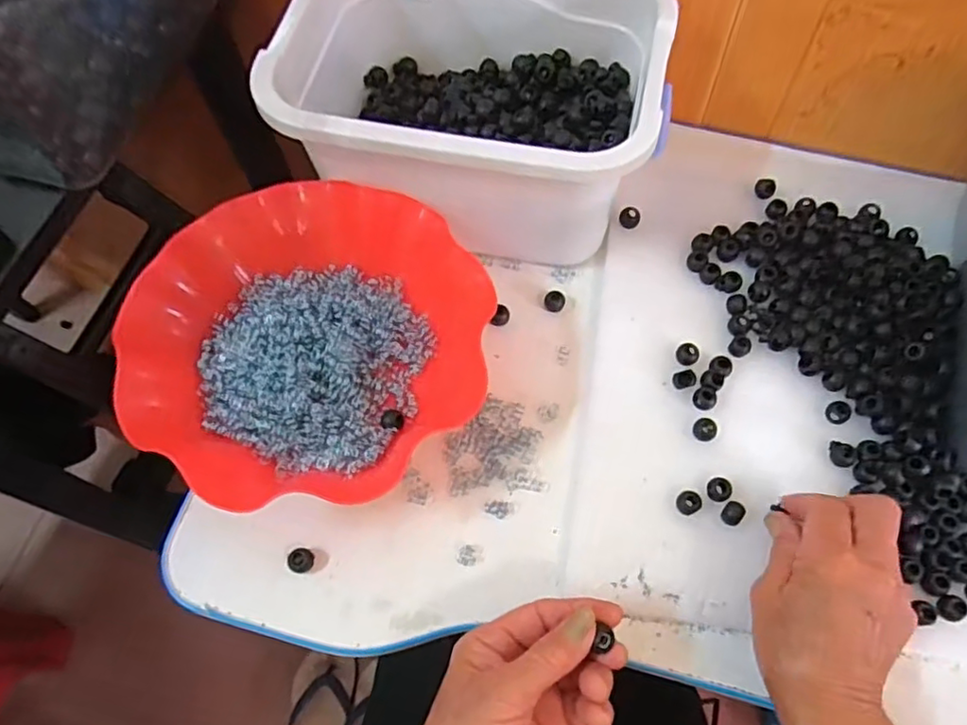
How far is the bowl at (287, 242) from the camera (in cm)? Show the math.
Edges: (111, 341), (482, 341)
True size ≈ 24.4 cm
Size in pixels = 482 - 111 = 371 px
Focal length ≈ 610 px
Distance from the camera = focal length · true size / size in pixels = 610 · 24.4 / 371 = 40.1 cm
